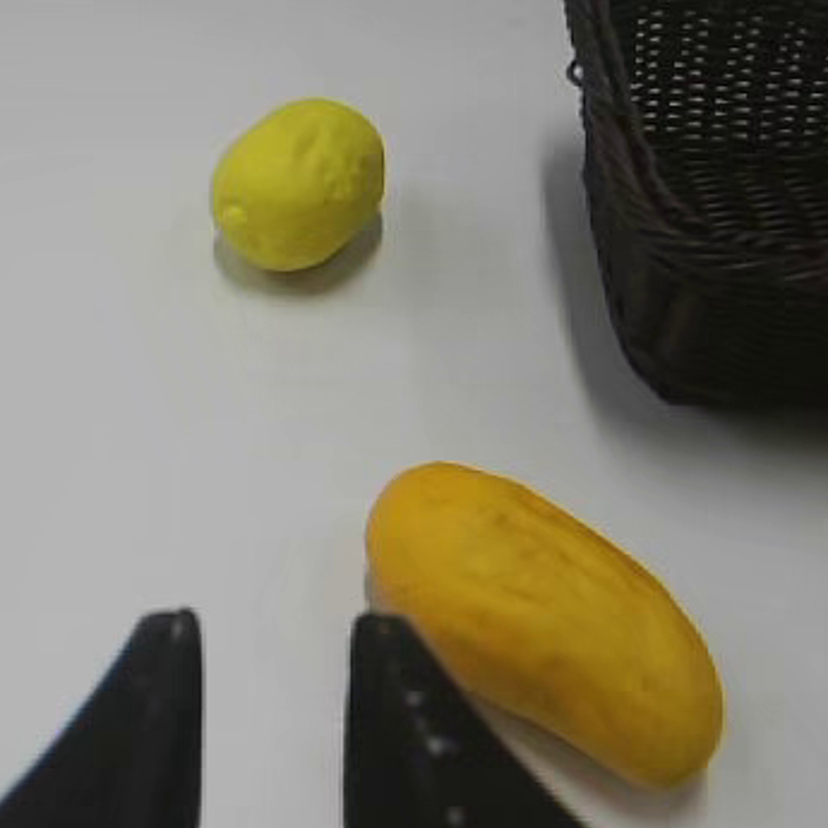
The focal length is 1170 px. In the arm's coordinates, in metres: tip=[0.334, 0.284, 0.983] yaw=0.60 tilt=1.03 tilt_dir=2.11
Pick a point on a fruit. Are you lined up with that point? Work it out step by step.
Fruit: pixel (543, 620)
Spot straight below the gripper: below the image
Gap right in the image ≈ 0.098 m
Gap up in the image ≈ 0.108 m
Image right, in the arm's axes = (cos(yaw), sin(yaw)) = (cos(0.60), sin(0.60)) = (0.825, 0.565)
Image up, in the arm's axes = (-sin(yaw), cos(yaw)) = (-0.565, 0.825)
Move = gap right × image right + gap up × image up = 0.098 × (0.825, 0.565) + 0.108 × (-0.565, 0.825) = (0.020, 0.144) m
New position = tip + move = (0.334, 0.284) + (0.020, 0.144) = (0.354, 0.428) m
Distance to move = √(0.020² + 0.144²) = 0.145 m
Lined up (within 0.02 m)? 0.145 ≥ 0.02, so no
